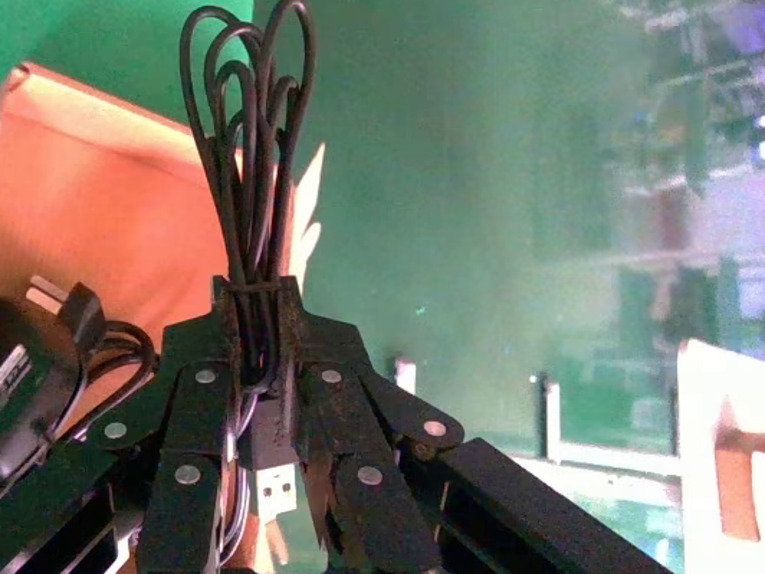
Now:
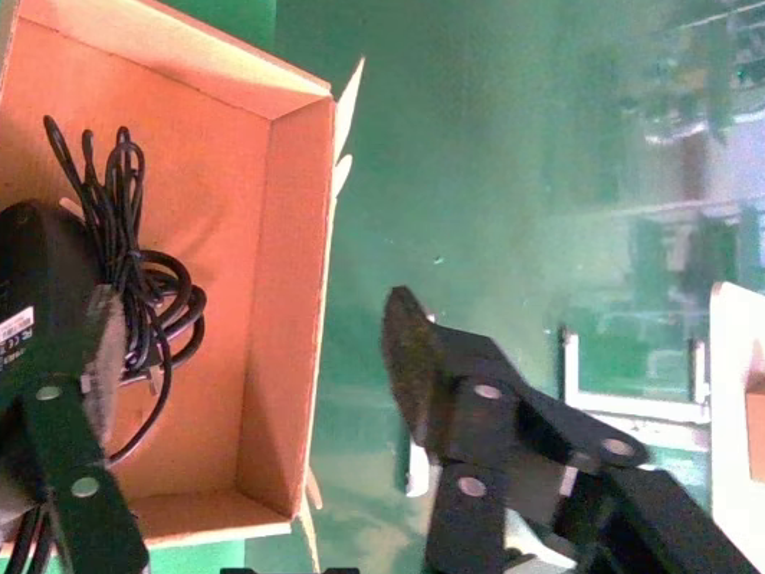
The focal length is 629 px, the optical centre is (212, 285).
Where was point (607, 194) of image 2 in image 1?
[589, 244]
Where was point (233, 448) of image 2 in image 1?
hidden
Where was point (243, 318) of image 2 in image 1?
hidden
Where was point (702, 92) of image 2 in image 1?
[679, 148]
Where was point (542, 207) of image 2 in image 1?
[525, 257]
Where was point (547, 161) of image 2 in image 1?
[529, 213]
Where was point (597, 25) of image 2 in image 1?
[577, 83]
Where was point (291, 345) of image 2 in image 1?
hidden
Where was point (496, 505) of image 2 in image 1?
on the gripper
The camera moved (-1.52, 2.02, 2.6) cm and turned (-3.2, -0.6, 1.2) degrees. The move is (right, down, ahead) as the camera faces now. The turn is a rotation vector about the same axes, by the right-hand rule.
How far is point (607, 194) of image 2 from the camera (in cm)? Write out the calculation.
In image 1: (589, 244)
Lens distortion: small
With the camera's turn undone = (589, 244) rotated by (3.2, 0.6, -1.2) degrees = (599, 200)
Disparity in x = 599 - 607 = -8 px, too small to triangulate
Estimated depth ≈ 198.0 cm
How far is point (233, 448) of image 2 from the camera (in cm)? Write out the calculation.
In image 1: hidden, so can't triangulate
Estimated depth ≈ 36.2 cm
